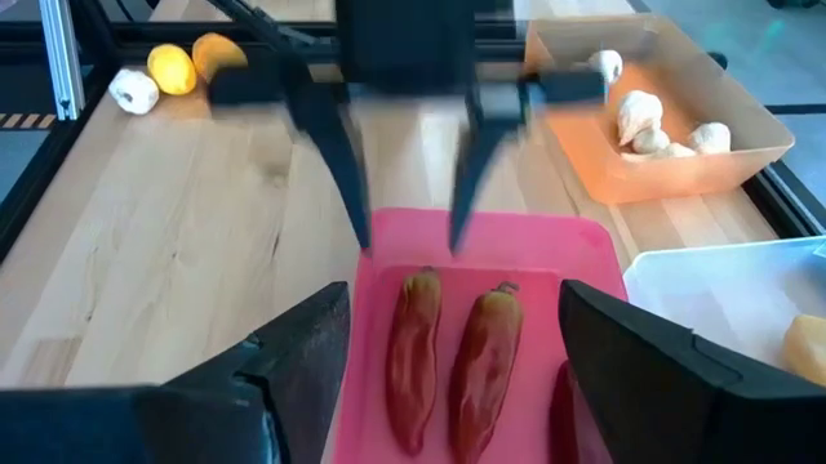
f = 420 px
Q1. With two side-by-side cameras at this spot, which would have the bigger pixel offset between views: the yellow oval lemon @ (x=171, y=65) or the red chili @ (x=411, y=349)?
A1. the red chili

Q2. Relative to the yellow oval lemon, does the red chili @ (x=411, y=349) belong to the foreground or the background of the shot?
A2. the foreground

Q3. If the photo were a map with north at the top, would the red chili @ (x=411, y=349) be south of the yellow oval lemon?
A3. yes

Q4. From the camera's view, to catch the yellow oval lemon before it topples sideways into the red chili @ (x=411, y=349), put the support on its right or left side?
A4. right

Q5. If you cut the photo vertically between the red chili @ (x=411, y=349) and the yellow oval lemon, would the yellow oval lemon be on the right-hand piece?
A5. no

